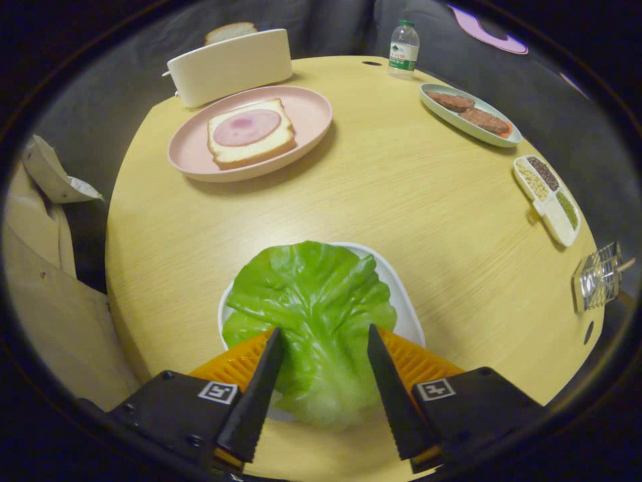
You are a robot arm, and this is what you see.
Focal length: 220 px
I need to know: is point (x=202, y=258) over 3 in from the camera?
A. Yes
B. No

A

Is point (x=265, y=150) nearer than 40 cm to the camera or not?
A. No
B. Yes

B

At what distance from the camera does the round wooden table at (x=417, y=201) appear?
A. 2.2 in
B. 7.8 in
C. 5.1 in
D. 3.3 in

B

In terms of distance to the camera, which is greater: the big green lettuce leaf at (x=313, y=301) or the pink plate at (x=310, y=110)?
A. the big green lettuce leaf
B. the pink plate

B

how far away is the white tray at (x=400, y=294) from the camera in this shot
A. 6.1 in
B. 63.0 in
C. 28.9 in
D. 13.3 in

A

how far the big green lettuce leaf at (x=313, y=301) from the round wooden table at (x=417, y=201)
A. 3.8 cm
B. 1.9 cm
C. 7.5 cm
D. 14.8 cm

D

